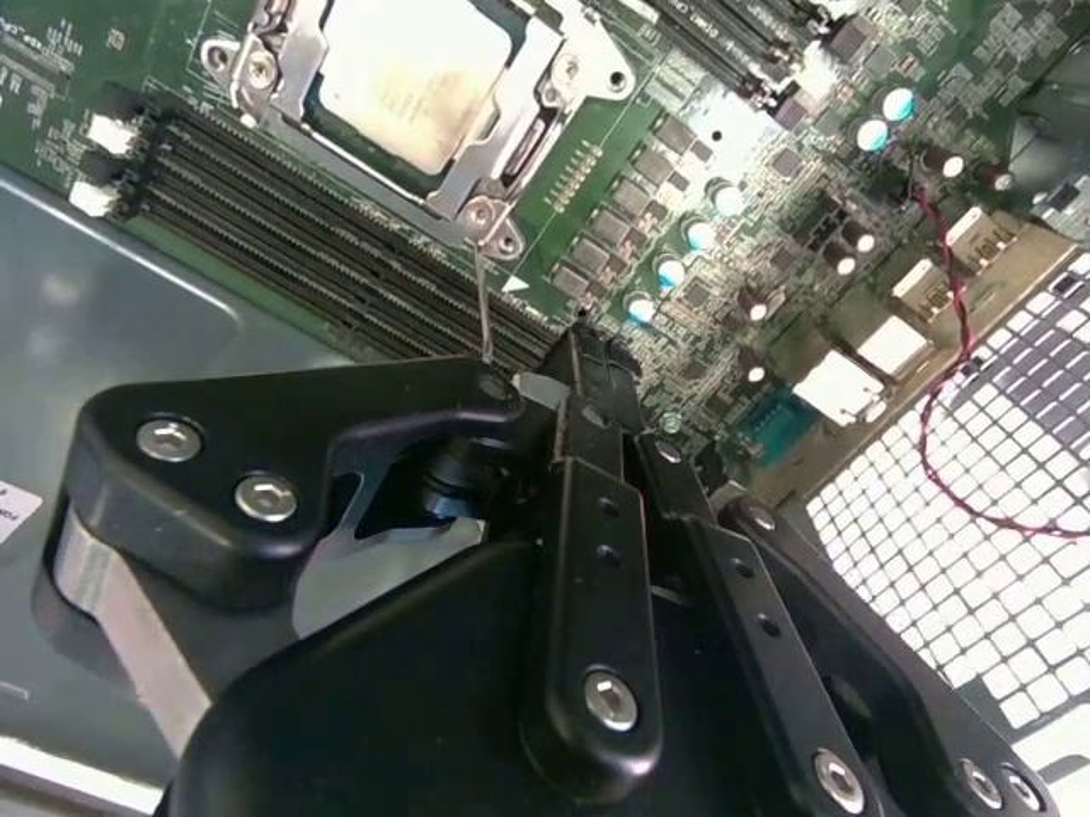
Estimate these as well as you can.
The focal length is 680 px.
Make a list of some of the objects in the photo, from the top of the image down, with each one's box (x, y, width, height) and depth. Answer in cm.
1. green motherboard: [0, 0, 1090, 494], 20.2 cm
2. red wire: [915, 189, 175, 351], 16.8 cm

